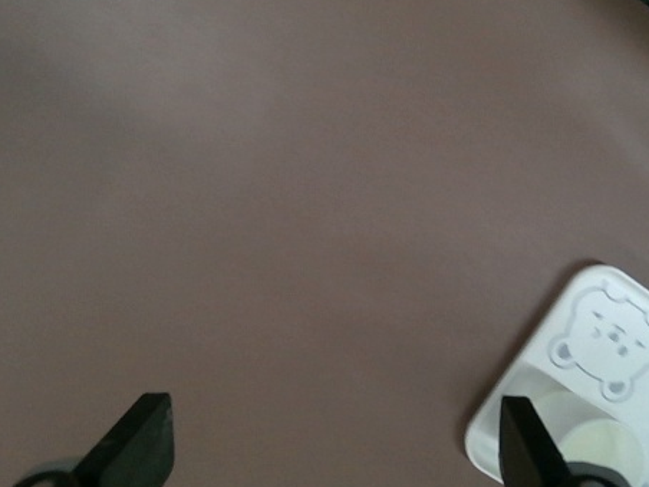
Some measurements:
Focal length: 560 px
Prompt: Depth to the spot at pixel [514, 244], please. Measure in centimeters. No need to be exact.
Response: approximately 48cm

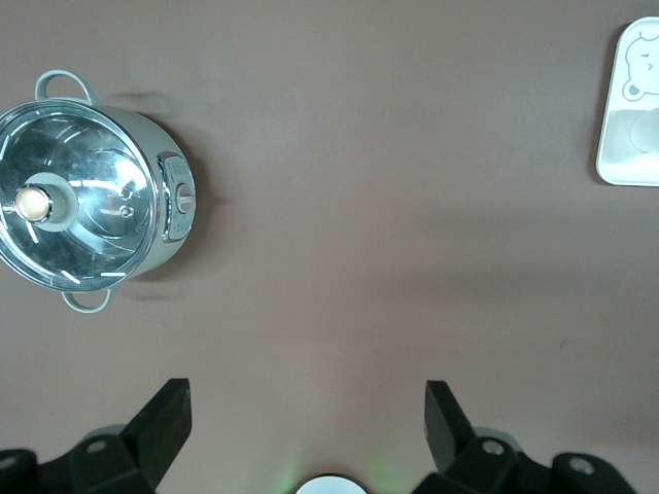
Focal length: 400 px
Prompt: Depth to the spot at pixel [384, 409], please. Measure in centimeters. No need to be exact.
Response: approximately 68cm

